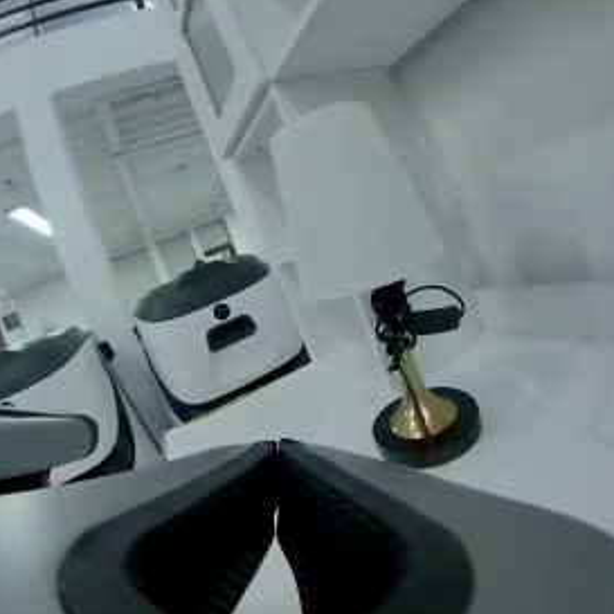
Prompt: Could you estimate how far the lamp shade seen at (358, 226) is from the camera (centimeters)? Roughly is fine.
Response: around 30 centimeters

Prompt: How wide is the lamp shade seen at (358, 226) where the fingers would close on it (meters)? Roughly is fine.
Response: around 0.12 meters

